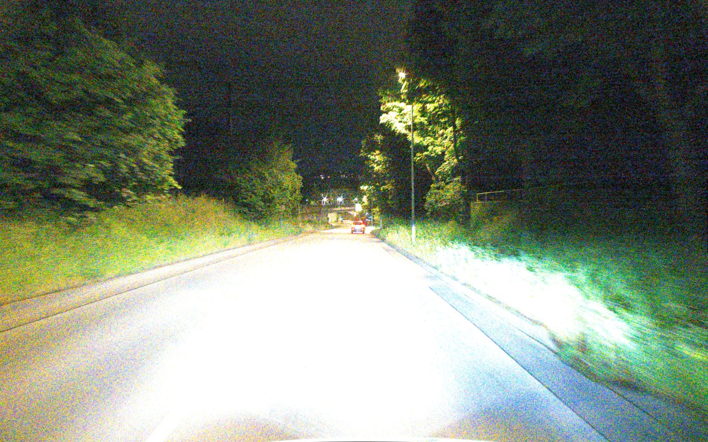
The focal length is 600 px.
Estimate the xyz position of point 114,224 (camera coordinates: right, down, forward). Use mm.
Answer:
(-7697, 199, 18708)

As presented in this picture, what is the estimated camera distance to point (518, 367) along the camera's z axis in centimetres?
624

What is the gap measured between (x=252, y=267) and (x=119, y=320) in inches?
389

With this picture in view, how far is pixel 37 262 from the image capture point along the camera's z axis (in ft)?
36.4

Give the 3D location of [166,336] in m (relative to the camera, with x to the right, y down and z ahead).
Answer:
(-2.51, 1.48, 7.75)

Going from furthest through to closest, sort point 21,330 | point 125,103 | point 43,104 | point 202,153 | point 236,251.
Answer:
point 202,153
point 236,251
point 125,103
point 43,104
point 21,330

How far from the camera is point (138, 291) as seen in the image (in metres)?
12.4

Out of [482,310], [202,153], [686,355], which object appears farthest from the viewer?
[202,153]

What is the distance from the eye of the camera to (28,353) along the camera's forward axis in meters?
6.71

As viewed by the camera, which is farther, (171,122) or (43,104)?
(171,122)

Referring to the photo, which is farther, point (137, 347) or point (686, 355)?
point (137, 347)

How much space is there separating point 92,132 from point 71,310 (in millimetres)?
5512

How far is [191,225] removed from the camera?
88.6 ft

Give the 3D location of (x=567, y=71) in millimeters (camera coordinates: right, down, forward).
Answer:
(5172, -3479, 14852)

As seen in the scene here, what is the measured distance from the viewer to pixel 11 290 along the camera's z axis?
9576 millimetres

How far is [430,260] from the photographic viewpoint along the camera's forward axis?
1883 centimetres

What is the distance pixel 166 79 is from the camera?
17768 millimetres

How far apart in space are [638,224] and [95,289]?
10.5 m

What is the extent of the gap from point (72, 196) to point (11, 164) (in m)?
1.67

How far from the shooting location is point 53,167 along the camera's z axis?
13.8 metres

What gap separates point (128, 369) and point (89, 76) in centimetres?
989

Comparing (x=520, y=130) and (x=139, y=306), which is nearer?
(x=139, y=306)

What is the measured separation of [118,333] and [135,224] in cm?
1390
